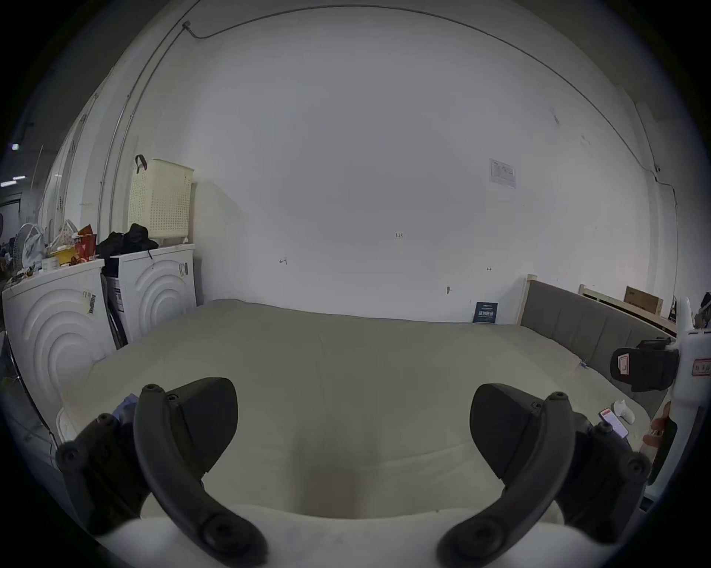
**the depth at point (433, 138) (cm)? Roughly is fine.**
98 cm

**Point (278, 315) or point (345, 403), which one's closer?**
point (345, 403)

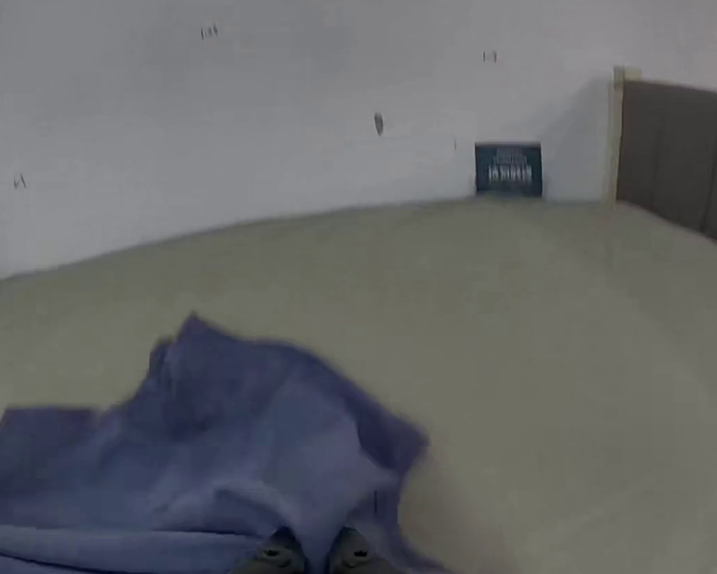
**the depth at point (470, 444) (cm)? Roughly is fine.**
26 cm

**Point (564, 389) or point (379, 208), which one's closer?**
point (564, 389)

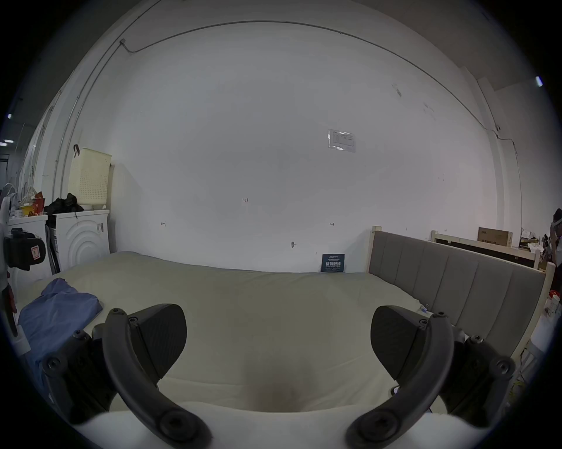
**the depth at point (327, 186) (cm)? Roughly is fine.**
112 cm

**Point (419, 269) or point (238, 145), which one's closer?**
point (419, 269)

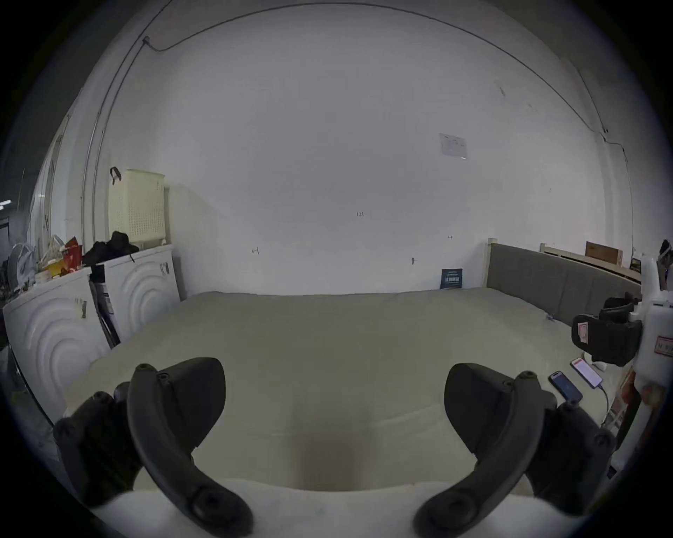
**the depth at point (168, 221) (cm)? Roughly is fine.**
108 cm

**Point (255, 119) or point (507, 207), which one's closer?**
point (255, 119)

